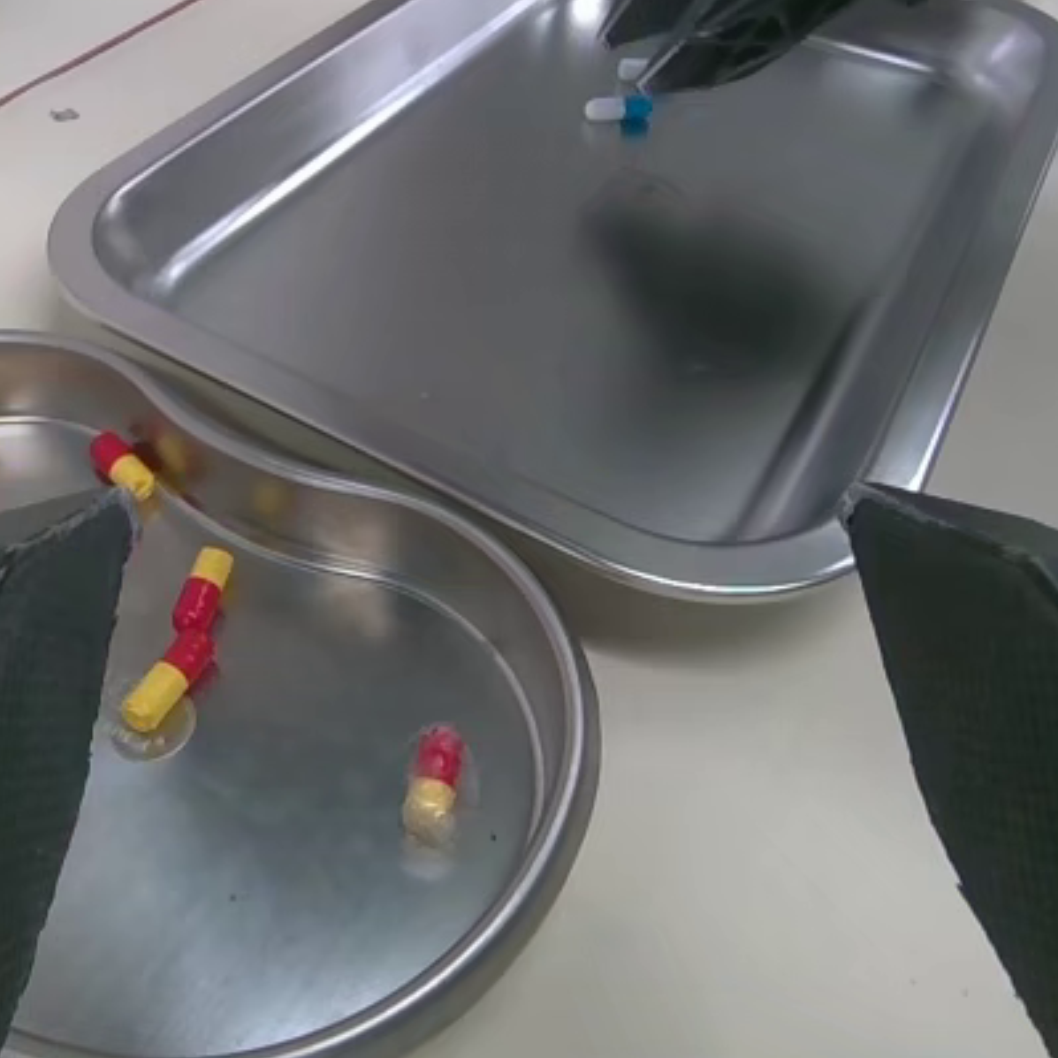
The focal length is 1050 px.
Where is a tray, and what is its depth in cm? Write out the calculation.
Pixel: (643, 346)
Edges: (252, 78), (972, 356)
Span in the image = √((972 - 252)² + (356 - 78)²) = 772 px
Actual span ≈ 20.9 cm
Depth = focal length × actual span / span in the image = 1050 × 20.9 / 772 = 28.4 cm
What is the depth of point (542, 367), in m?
0.255
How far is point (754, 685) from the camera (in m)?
0.189
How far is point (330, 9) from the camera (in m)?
0.393
